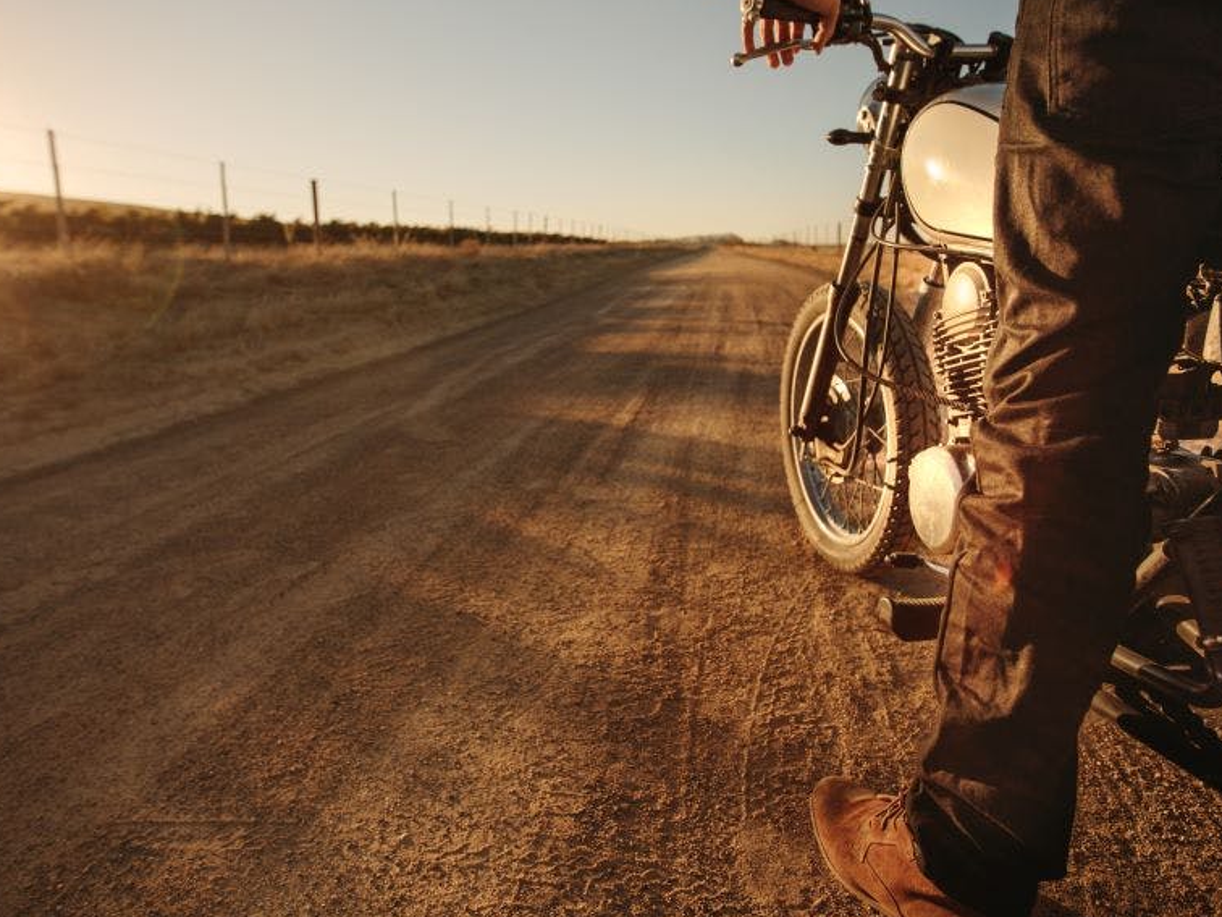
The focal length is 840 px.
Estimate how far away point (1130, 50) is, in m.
0.87
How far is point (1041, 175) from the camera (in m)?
0.91
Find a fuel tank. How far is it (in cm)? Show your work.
Location: (954, 162)
Edge pixels: (944, 233), (965, 86)
Apparent size = sqrt((965 - 944)^2 + (233 - 86)^2) = 148 px
Physical size ≈ 23.6 cm
Distance from the camera = focal length * physical size / apparent size = 840 * 23.6 / 148 = 133.9 cm
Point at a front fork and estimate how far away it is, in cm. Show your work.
Location: (852, 282)
Edge pixels: (818, 439), (901, 62)
Apparent size = sqrt((901 - 818)^2 + (439 - 62)^2) = 386 px
Physical size ≈ 82.7 cm
Distance from the camera = focal length * physical size / apparent size = 840 * 82.7 / 386 = 180.0 cm
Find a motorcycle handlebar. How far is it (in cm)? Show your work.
Location: (854, 26)
Edge pixels: (745, 8), (998, 50)
Apparent size = sqrt((998 - 745)^2 + (50 - 8)^2) = 256 px
Physical size ≈ 48.0 cm
Distance from the camera = focal length * physical size / apparent size = 840 * 48.0 / 256 = 157.5 cm
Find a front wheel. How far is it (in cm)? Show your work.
Location: (855, 452)
Edge pixels: (852, 571), (867, 288)
Apparent size = sqrt((867 - 852)^2 + (571 - 288)^2) = 283 px
Physical size ≈ 60.8 cm
Distance from the camera = focal length * physical size / apparent size = 840 * 60.8 / 283 = 180.5 cm
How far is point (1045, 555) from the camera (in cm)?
90.0
